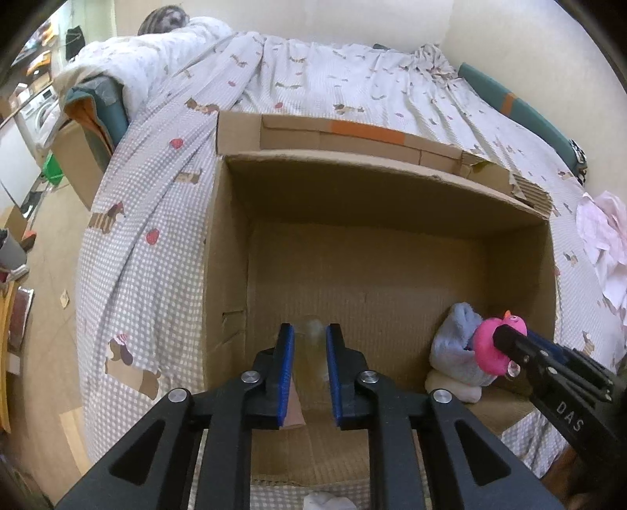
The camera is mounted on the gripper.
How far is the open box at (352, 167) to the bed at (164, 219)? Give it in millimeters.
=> 257 millimeters
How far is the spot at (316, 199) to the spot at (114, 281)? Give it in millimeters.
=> 246 millimeters
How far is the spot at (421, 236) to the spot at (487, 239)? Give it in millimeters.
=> 91 millimeters
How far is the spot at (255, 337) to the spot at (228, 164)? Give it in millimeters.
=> 143 millimeters
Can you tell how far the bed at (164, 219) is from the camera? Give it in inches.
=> 10.5 inches
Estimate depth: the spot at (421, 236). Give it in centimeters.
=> 23.2 centimeters
